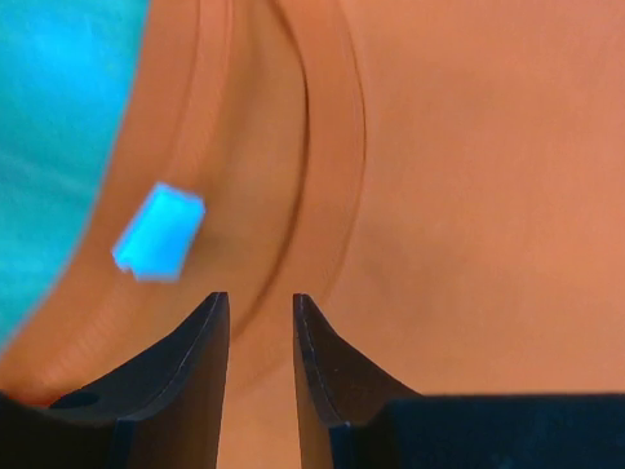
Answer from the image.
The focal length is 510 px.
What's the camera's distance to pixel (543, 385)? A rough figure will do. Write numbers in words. Twenty-three centimetres
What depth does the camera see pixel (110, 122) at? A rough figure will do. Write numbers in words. Sixteen centimetres
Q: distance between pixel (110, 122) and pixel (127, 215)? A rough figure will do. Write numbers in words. Three centimetres
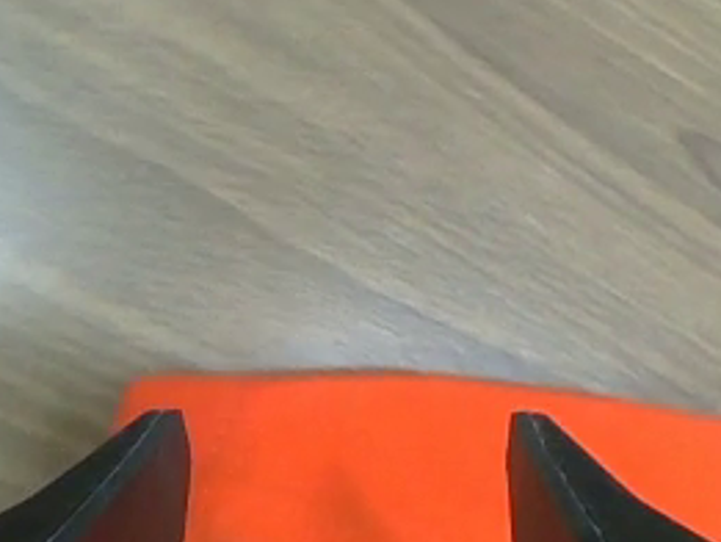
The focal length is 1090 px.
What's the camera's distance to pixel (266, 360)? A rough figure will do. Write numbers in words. Twenty-two centimetres
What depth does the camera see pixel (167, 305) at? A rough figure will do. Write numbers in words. Twenty-two centimetres
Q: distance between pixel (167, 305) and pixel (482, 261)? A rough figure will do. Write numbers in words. Seven centimetres
